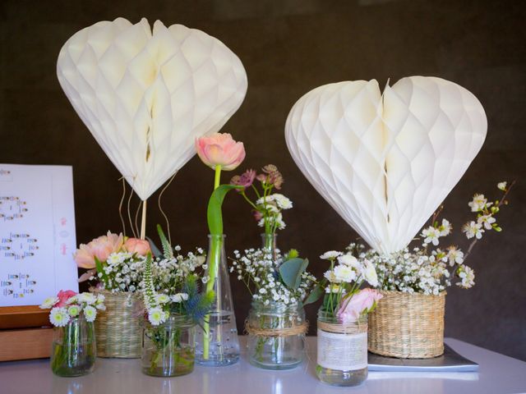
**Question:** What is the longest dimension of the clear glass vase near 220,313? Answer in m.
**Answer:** Approx. 0.18 m

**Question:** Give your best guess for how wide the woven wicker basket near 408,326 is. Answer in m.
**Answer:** Approx. 0.11 m

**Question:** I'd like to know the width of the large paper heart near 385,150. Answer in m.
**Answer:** Approx. 0.28 m

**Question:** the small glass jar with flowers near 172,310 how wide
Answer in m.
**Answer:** Approx. 0.08 m

